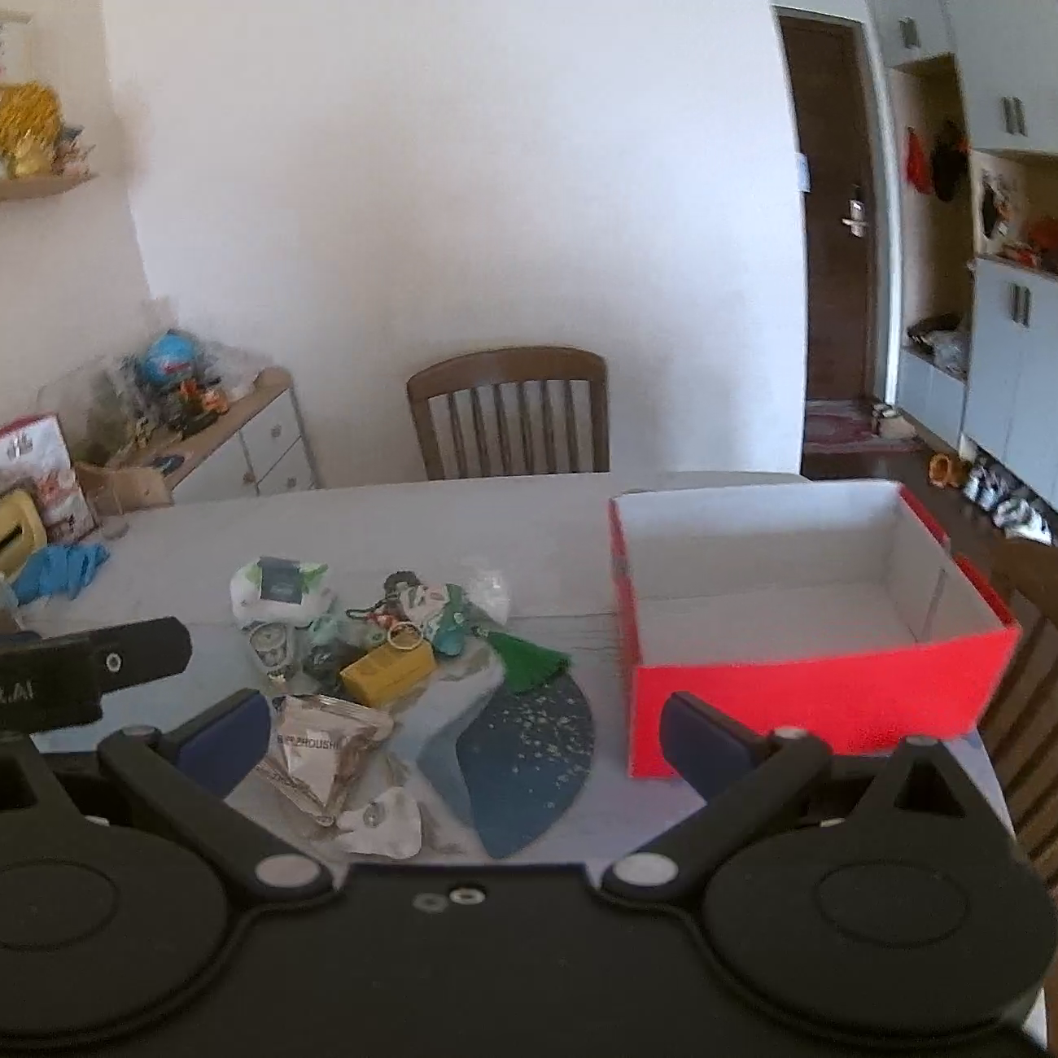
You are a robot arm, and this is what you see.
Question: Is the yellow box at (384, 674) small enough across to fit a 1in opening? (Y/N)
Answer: N.

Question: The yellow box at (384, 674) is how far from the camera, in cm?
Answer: Looks like 48.7cm.

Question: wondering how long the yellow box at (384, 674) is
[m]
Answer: Somewhere around 0.078m.

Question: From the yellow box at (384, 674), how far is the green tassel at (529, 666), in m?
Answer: Approximately 0.122m.

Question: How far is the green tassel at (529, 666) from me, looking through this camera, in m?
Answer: 0.507m, roughly.

